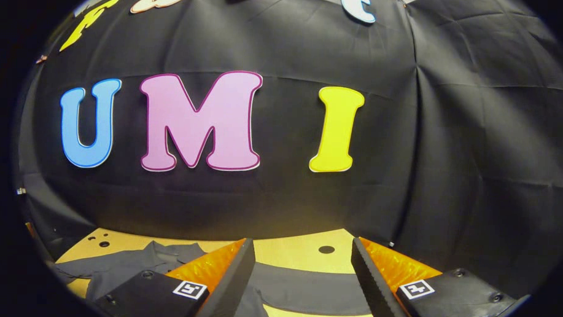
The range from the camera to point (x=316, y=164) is 24.6 inches.
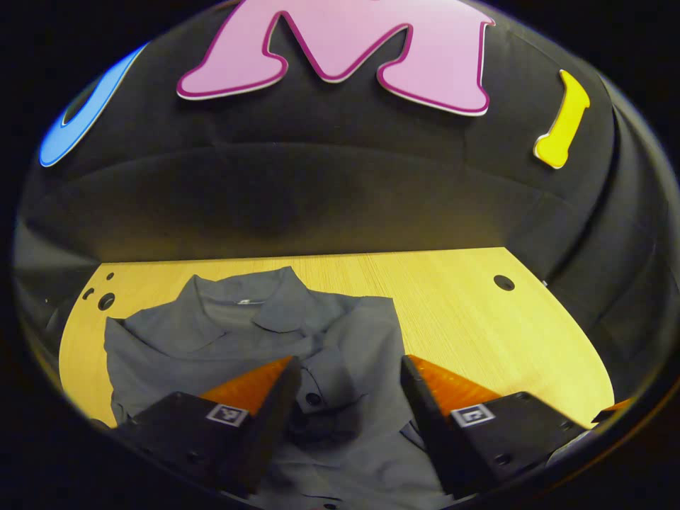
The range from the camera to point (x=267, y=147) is 8.7 inches.
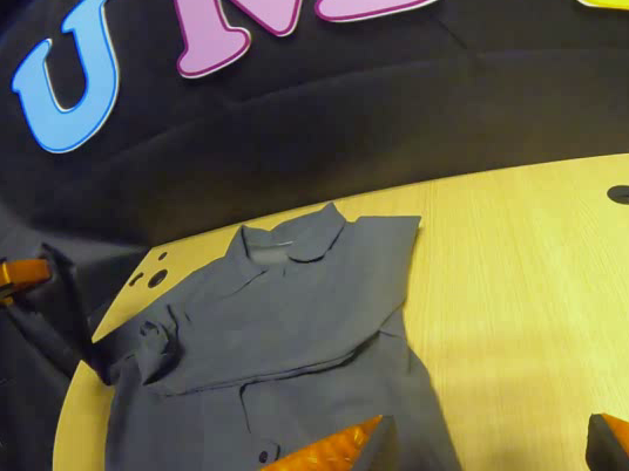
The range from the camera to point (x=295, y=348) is 15.4 inches.
